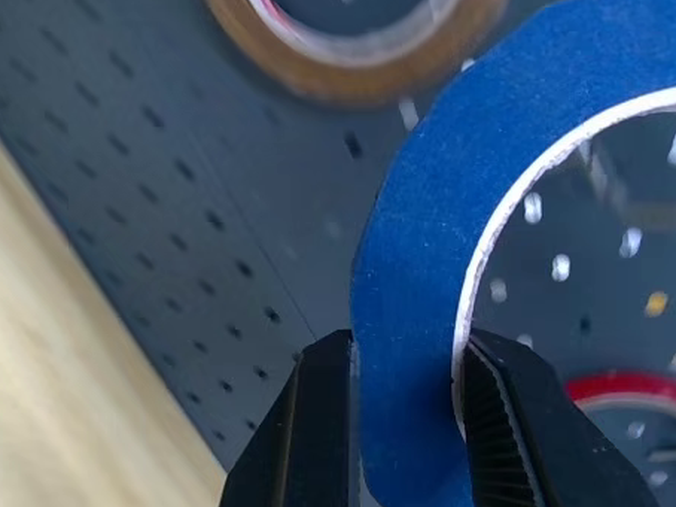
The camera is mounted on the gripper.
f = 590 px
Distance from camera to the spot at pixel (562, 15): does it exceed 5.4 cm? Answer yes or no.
Yes

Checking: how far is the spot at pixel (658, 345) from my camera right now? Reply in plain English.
The spot at pixel (658, 345) has a depth from the camera of 17.3 cm.

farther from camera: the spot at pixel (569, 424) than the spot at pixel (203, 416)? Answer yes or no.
No

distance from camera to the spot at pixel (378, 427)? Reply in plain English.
Seen from the camera, the spot at pixel (378, 427) lies at a depth of 9.7 cm.

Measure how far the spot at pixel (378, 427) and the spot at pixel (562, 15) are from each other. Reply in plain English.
The distance of the spot at pixel (378, 427) from the spot at pixel (562, 15) is about 7.1 cm.

